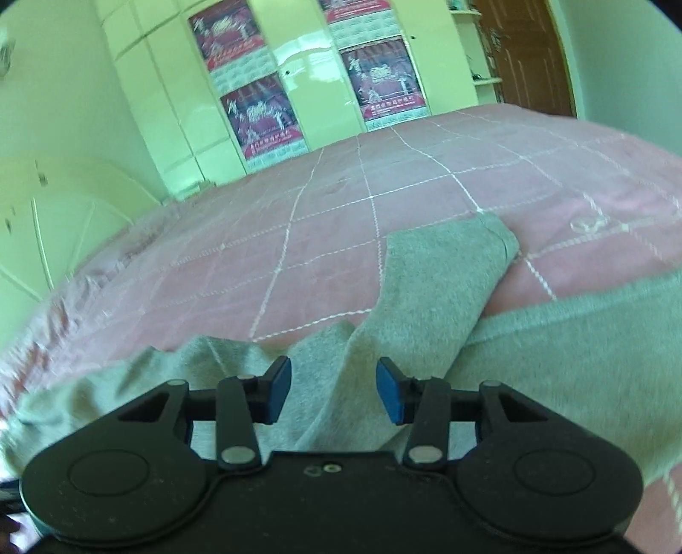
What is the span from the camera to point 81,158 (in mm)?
1055

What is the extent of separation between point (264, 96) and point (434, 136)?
1.19 m

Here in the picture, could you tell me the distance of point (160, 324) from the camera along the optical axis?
0.43 meters

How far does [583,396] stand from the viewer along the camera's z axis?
5.34 inches

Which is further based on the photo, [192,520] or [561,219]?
[561,219]

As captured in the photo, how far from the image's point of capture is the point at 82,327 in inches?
23.16

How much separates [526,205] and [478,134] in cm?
44.7

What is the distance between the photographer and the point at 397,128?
40.55 inches

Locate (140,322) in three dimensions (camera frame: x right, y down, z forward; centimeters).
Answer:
(-33.4, 5.4, 47.1)

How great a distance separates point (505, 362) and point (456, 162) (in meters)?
0.48

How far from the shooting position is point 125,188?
136.0 cm

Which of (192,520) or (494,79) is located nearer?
(192,520)

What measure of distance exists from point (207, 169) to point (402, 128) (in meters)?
1.26

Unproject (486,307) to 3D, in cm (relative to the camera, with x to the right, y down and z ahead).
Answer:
(12.1, 1.3, 23.5)

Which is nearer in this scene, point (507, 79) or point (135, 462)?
point (135, 462)

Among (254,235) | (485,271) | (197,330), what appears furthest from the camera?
(254,235)

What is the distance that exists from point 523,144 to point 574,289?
0.47m

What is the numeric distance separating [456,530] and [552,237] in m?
0.33

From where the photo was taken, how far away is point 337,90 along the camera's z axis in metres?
1.50

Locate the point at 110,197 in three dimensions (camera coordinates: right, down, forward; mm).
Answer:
(-1112, -458, 1241)

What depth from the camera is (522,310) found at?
20.6 centimetres

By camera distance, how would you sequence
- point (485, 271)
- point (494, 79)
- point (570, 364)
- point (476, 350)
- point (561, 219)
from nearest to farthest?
1. point (570, 364)
2. point (476, 350)
3. point (485, 271)
4. point (561, 219)
5. point (494, 79)

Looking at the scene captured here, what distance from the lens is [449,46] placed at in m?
1.31
